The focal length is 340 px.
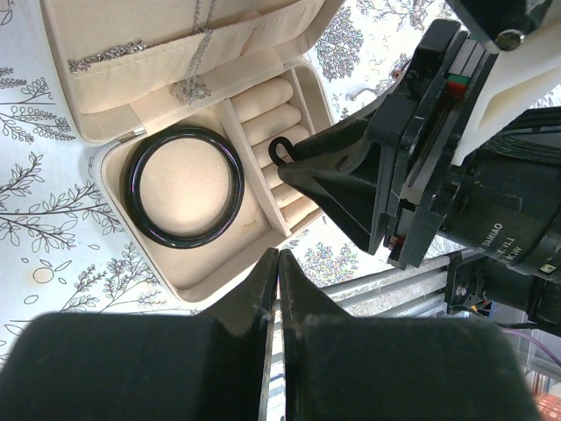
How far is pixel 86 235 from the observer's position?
7.45 inches

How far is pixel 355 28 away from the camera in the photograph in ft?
0.92

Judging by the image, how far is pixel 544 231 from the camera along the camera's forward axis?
4.74 inches

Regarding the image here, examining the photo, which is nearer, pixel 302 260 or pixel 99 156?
pixel 99 156

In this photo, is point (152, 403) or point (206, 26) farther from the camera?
point (206, 26)

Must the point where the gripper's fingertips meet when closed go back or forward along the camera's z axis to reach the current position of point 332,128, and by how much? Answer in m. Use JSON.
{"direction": "forward", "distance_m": 0.046}

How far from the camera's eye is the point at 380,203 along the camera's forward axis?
0.15 m

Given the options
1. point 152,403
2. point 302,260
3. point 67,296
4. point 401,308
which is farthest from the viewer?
point 401,308

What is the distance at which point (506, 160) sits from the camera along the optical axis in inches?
4.92

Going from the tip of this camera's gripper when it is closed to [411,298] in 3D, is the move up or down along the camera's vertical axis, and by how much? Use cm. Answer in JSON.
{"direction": "down", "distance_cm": 7.8}

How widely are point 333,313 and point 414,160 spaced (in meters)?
0.07

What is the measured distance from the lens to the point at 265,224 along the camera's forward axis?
253 mm

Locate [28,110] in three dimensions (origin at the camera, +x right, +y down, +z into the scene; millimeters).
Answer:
(-125, -52, 166)

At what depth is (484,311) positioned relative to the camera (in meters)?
0.51

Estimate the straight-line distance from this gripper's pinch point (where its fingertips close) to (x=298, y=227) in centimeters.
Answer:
9.7

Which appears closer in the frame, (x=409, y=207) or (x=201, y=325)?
(x=201, y=325)

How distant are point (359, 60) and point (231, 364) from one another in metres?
0.29

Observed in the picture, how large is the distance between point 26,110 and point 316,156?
152mm

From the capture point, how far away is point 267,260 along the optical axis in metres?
0.13

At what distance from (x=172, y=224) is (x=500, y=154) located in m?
0.18

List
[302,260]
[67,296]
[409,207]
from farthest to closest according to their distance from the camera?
[302,260] > [67,296] > [409,207]

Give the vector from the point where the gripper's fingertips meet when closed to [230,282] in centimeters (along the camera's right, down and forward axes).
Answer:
(-3.0, 2.5, 7.0)

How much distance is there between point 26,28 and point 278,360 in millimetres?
270

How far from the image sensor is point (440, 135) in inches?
4.52

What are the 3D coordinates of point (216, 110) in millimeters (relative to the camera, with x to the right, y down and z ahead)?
(-40, -64, 209)

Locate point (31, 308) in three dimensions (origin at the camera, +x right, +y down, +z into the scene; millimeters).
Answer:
(-134, 49, 179)

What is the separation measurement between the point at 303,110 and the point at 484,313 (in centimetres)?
45.4
